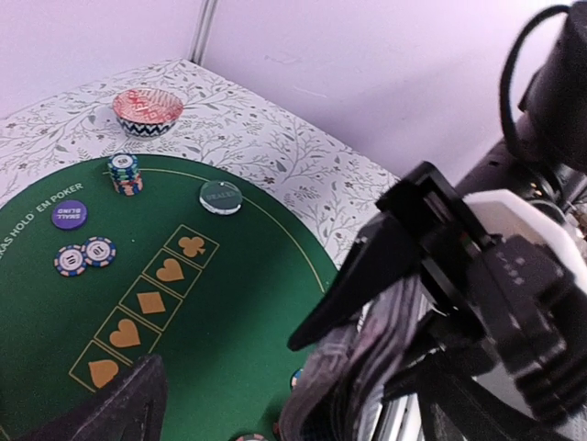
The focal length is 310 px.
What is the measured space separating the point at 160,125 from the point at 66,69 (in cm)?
28.7

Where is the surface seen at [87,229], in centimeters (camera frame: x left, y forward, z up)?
(24.1, 31.7, -1.5)

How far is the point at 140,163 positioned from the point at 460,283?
437mm

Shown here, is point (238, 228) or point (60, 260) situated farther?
point (238, 228)

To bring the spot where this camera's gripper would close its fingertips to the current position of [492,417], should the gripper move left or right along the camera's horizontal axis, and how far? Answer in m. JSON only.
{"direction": "right", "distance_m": 0.047}

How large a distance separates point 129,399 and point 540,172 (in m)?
0.191

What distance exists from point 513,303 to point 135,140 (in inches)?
20.54

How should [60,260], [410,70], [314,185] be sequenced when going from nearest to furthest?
[60,260], [314,185], [410,70]

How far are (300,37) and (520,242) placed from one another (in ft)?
2.405

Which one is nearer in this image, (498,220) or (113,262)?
(498,220)

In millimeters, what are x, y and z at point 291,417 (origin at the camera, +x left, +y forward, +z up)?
(0, 91, -67)

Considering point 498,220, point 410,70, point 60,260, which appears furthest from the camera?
point 410,70

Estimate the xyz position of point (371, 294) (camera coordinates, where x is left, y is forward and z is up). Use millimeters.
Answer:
(-33, 124, -32)

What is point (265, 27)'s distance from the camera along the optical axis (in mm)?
676

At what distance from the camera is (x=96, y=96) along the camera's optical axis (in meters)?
0.500

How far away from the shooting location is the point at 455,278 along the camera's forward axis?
113 mm

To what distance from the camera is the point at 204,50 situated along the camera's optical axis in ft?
2.549

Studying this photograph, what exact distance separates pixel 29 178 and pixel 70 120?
0.506ft

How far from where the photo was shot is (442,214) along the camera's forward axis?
0.398 feet

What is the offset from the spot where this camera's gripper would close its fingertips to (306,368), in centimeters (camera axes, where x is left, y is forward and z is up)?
(-0.5, 0.4, 0.0)

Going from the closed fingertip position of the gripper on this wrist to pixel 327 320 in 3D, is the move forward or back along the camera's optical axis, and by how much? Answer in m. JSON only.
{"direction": "forward", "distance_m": 0.040}

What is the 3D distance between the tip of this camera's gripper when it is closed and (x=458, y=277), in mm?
75

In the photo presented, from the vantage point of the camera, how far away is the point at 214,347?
0.288 meters

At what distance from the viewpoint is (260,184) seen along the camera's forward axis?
489mm

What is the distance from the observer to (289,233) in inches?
17.13

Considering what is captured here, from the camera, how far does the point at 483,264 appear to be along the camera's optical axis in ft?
0.254
